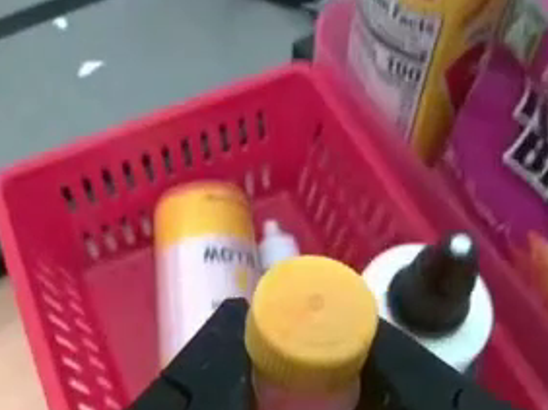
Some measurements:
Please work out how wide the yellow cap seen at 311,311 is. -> 1.6 centimeters
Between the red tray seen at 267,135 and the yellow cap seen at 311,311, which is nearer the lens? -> The yellow cap
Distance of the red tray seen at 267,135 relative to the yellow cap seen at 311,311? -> 14.7 centimeters
